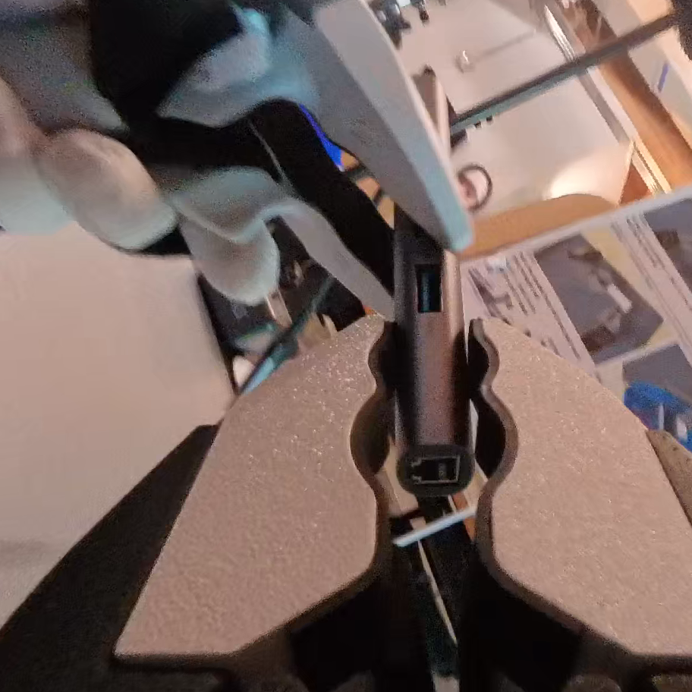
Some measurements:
Prompt: Estimate the true distance between the blue USB port @ (428, 290) and the slim grey hub @ (428, 393). (Unit: meters)
Response: approx. 0.025 m

Prompt: Is the surface at (12, 237) nearer the camera than the slim grey hub @ (428, 393) is?
Response: nope

Prompt: Range to the blue USB port @ (428, 290) (meters)?
Response: approx. 0.132 m

Prompt: What's the depth to the surface at (361, 243) (meters)?
Response: approx. 0.173 m

Prompt: How much larger is the depth of the surface at (414, 567) than that of the surface at (509, 596) (meters)?
Response: approx. 1.631 m

Prompt: Tell me the distance from the viewpoint to the surface at (687, 363). (Unit: meters)
Response: approx. 0.484 m

Prompt: Is the surface at (216, 177) more remote from the camera than the surface at (363, 362)?
Response: yep

Prompt: If I drew a straight line from the surface at (216, 177) to the surface at (414, 567), how long would it be (meters)?
Response: approx. 1.687 m

